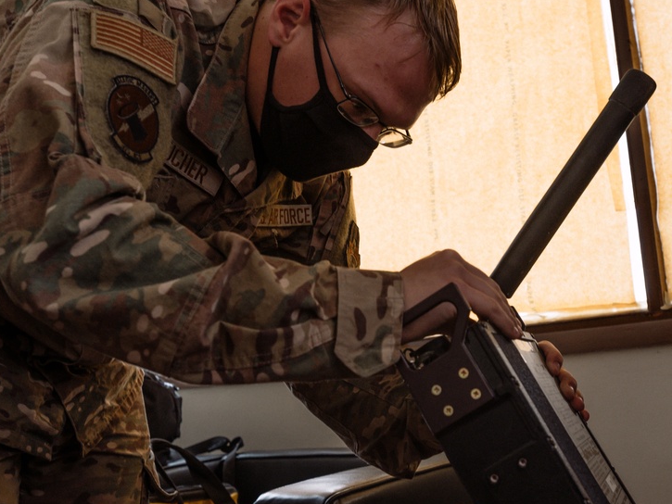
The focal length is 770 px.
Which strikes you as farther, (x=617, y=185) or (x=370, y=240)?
(x=370, y=240)

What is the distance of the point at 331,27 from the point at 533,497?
57 centimetres

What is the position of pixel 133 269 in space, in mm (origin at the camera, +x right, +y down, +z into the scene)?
(-145, 13, 563)

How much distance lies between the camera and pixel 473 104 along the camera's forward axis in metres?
1.85

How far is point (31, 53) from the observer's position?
0.62 metres

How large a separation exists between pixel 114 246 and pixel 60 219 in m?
0.04

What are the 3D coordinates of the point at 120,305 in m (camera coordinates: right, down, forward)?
(-0.15, 0.04, 0.55)

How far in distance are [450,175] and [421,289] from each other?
132 cm

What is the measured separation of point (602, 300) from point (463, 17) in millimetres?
765

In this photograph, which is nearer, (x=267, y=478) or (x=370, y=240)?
(x=267, y=478)

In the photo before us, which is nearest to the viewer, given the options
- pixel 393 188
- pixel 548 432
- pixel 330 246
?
pixel 548 432

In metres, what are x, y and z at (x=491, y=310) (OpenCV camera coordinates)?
(0.12, 0.05, 0.59)

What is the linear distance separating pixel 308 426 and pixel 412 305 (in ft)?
4.78

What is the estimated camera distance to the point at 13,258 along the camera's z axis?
1.84 ft

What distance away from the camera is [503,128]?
181 cm

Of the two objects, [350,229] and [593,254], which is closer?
[350,229]

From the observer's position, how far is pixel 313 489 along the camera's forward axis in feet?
3.35

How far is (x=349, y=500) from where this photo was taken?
100 cm

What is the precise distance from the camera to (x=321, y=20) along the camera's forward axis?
0.88 metres

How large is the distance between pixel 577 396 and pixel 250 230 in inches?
18.0

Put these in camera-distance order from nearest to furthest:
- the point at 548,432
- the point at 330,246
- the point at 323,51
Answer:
the point at 548,432, the point at 323,51, the point at 330,246

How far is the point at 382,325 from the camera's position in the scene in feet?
1.90

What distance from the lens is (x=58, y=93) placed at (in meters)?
0.59
